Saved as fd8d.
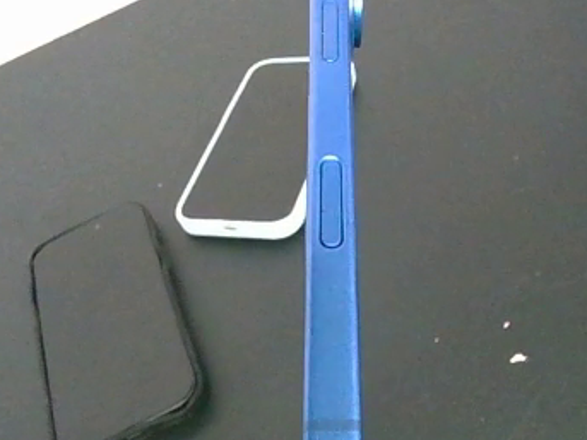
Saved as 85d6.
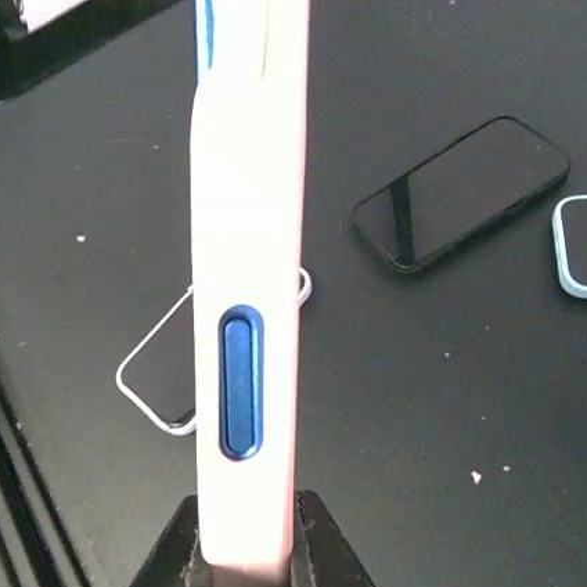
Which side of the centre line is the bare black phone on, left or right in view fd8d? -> Left.
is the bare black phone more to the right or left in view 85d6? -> Right.
